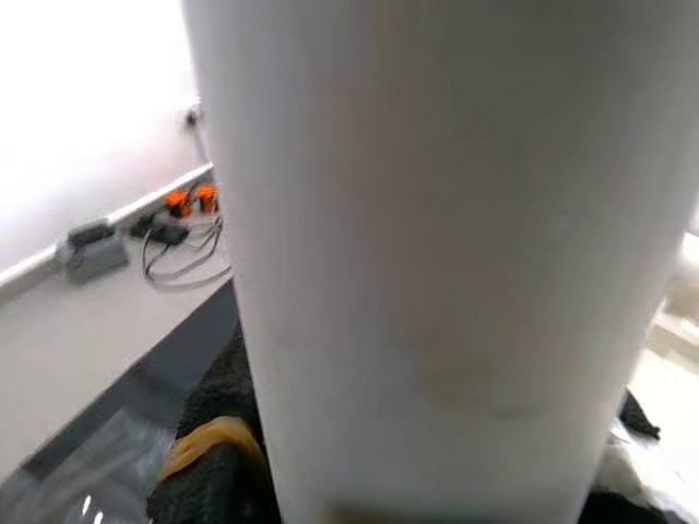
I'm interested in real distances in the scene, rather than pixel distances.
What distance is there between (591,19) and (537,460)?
54 mm

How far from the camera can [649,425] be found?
0.067 m

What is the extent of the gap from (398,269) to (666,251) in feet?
0.103

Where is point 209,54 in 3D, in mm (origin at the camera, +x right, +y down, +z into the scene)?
(-15, -22, 46)

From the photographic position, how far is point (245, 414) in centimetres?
6.6

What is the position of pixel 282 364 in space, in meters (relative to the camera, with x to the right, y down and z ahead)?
(-0.009, 0.014, 0.057)

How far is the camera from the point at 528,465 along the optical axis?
0.060 meters

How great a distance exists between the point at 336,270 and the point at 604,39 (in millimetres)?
33

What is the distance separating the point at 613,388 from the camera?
0.058m

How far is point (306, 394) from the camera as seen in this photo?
57 mm

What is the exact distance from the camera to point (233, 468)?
6.3 centimetres

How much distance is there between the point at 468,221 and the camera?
0.043 meters

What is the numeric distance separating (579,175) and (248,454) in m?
0.057

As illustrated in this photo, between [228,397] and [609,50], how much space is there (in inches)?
2.57

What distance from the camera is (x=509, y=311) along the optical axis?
0.048m

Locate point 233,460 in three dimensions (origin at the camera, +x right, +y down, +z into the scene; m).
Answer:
(-0.017, 0.029, 0.063)

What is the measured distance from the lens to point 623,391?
2.40 inches

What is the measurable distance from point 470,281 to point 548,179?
0.013m
